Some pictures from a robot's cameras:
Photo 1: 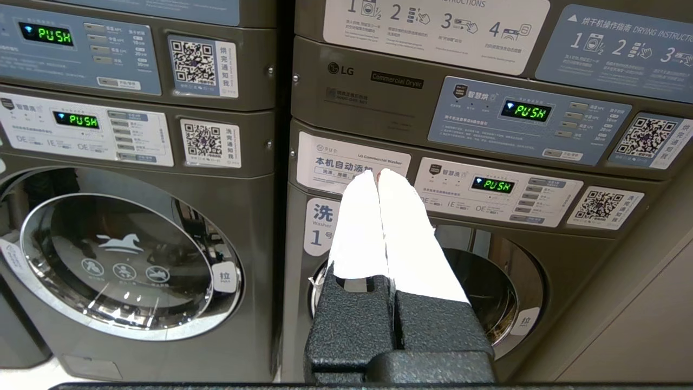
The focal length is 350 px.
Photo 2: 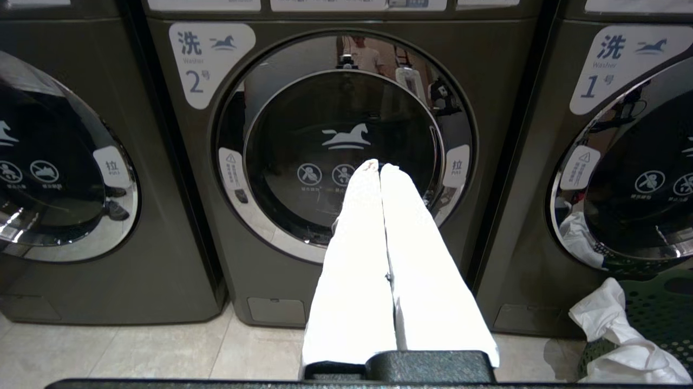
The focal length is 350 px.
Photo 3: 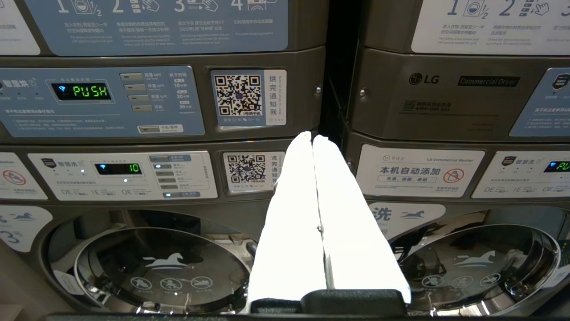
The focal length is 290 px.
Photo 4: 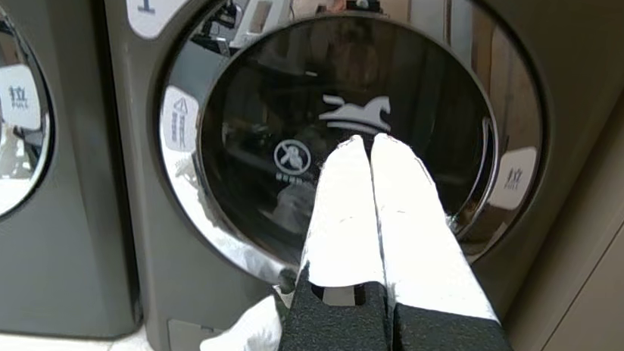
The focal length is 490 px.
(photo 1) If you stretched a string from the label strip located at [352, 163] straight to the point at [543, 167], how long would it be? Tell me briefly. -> Around 12.5 inches.
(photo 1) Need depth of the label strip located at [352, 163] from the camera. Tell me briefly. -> Looks like 24.2 inches.
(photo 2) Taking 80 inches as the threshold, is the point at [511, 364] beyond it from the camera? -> no
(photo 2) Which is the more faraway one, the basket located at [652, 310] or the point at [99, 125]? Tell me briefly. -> The basket located at [652, 310], it's more distant.
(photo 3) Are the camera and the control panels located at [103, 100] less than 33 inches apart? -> yes
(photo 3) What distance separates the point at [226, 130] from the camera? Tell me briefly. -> About 17.1 inches.
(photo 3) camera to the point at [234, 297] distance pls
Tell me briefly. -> It's roughly 31.1 inches from the lens.
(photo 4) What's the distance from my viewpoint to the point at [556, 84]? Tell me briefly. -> Its depth is about 24.3 inches.
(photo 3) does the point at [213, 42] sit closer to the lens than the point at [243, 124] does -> yes
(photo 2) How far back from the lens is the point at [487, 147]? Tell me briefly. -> About 29.2 inches.
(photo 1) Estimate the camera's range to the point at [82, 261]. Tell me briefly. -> It's roughly 32.6 inches from the lens.
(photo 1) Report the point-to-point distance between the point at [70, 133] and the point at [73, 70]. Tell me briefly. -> Roughly 4.7 inches in a straight line.
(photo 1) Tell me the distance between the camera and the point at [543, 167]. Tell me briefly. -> 23.1 inches from the camera.
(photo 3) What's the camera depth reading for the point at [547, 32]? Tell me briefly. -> That's 13.6 inches.
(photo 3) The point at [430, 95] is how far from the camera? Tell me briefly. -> I'd say 15.8 inches.
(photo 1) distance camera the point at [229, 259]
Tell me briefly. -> I'd say 31.8 inches.
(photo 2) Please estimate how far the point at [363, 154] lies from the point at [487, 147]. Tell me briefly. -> Roughly 10.2 inches in a straight line.
